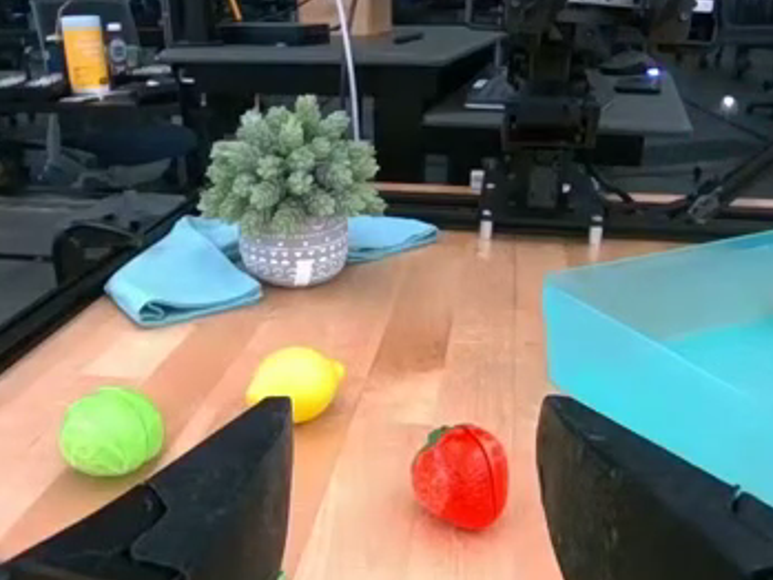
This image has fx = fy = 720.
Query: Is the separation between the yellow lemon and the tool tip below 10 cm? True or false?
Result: false
